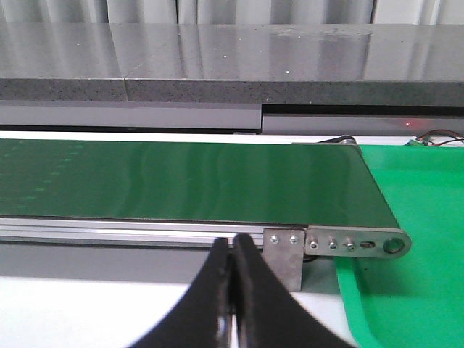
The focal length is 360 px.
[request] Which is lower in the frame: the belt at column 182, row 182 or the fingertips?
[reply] The fingertips.
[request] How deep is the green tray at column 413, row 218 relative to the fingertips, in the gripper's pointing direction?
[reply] Roughly 0.265 m.
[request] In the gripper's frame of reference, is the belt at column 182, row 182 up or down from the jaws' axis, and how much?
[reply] 0.069 m down.
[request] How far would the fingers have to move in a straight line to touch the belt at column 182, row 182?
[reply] Roughly 0.242 m.
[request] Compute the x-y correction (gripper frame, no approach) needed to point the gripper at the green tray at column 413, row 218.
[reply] 0.203 m to the right / 0.128 m down.
